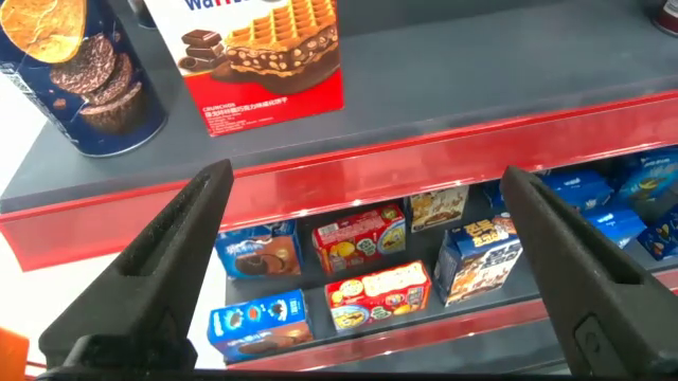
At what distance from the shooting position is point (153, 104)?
0.812 ft

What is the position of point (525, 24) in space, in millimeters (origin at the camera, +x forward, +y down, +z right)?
(306, -153, 167)

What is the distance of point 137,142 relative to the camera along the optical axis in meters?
0.244

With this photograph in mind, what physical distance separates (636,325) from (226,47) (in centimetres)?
21.3

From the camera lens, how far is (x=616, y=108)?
23.0 cm

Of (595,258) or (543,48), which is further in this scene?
(543,48)

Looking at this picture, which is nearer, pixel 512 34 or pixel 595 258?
pixel 595 258

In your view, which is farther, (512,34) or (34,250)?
(512,34)

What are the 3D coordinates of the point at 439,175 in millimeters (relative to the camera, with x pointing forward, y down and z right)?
(237, -14, 69)

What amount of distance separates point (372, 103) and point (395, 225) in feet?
1.172

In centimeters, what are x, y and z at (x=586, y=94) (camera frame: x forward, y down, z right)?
(23.5, -7.0, 17.0)

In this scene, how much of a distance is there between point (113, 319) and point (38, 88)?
0.692ft

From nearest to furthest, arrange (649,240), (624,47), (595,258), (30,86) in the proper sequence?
(595,258), (30,86), (624,47), (649,240)

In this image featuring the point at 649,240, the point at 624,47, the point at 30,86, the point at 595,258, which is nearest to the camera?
the point at 595,258

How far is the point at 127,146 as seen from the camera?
0.242m

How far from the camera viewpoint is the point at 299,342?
52.7 cm

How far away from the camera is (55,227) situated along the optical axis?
22.0cm

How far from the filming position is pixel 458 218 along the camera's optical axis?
0.663 m

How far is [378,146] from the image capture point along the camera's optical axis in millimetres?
224

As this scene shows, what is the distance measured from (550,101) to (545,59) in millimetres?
56

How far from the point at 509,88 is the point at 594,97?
5.7 centimetres

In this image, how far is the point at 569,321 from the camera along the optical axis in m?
0.088
